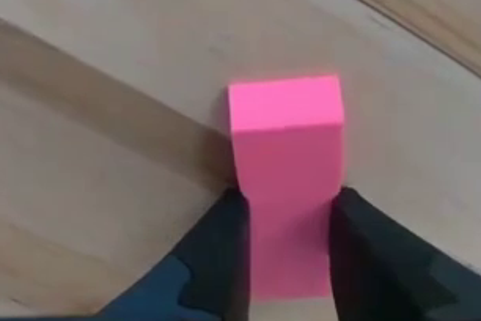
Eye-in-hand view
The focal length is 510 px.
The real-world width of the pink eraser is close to 0.7 inches.
